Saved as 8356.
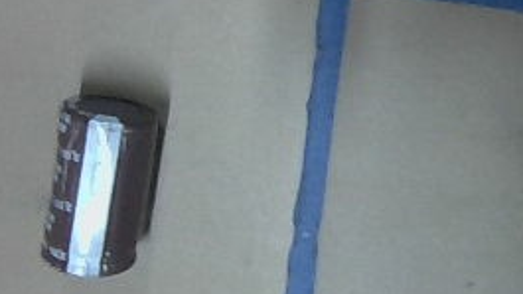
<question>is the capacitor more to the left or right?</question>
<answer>left</answer>
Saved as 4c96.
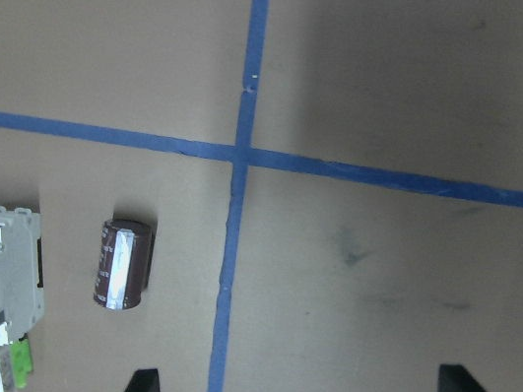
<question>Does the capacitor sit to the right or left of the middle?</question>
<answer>left</answer>
